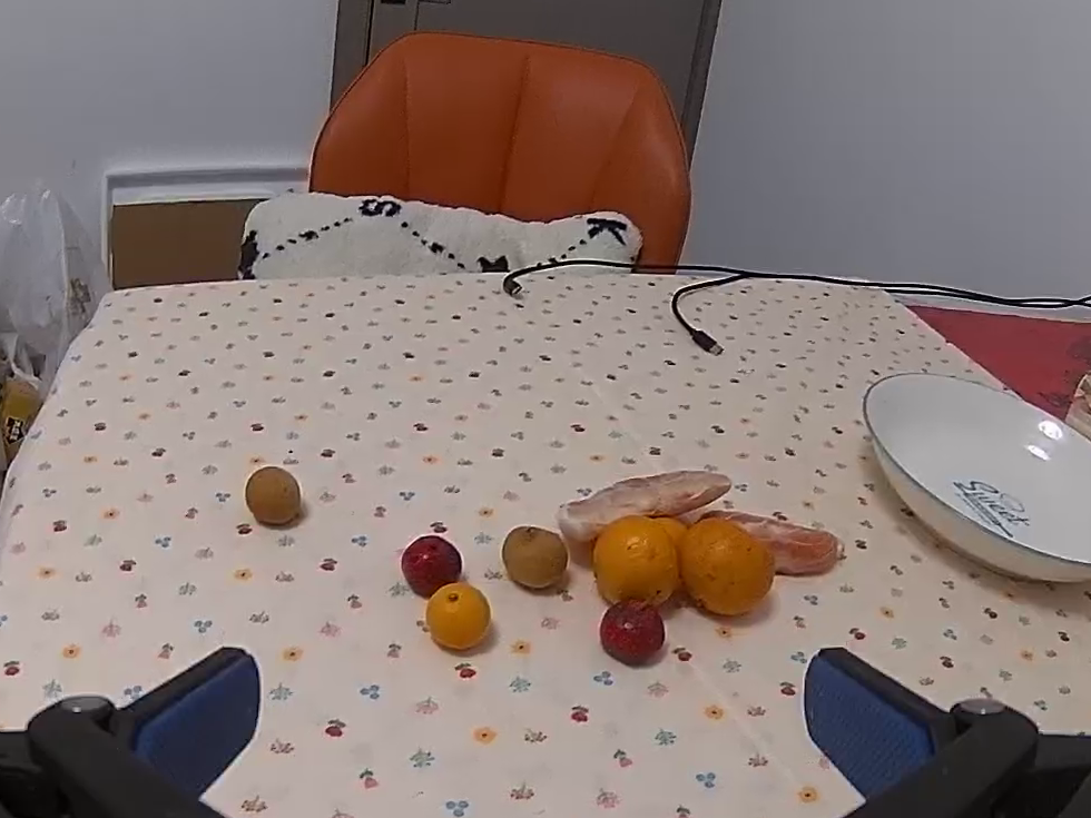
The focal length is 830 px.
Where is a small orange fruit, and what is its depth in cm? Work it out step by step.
Pixel: (634, 557)
Edge pixels: (591, 557), (678, 563)
Apparent span = sqrt((678 - 591)^2 + (563 - 557)^2) = 87 px
True span ≈ 3.5 cm
Distance from the camera = focal length * true span / apparent span = 830 * 3.5 / 87 = 33.4 cm
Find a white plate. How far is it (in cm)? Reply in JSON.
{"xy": [1004, 481], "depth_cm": 48.1}
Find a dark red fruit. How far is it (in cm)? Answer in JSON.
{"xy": [634, 631], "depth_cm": 31.7}
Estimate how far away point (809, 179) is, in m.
1.545
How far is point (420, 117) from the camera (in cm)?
99.4
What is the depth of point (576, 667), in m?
0.318
